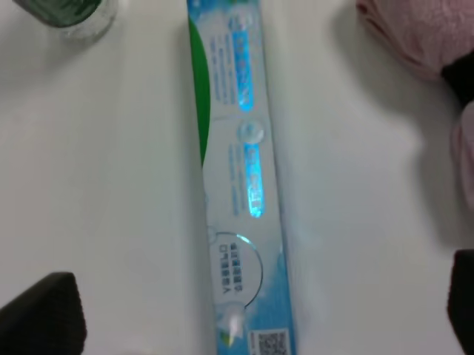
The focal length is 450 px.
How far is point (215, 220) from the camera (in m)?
0.266
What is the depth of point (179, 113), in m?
0.326
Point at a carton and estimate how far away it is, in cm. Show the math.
Pixel: (237, 171)
Edges: (203, 180), (276, 174)
Apparent size = √((276 - 203)² + (180 - 174)²) = 73 px
Actual size ≈ 4.4 cm
Distance = focal length · actual size / apparent size = 450 · 4.4 / 73 = 27.1 cm
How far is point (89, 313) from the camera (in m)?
0.313
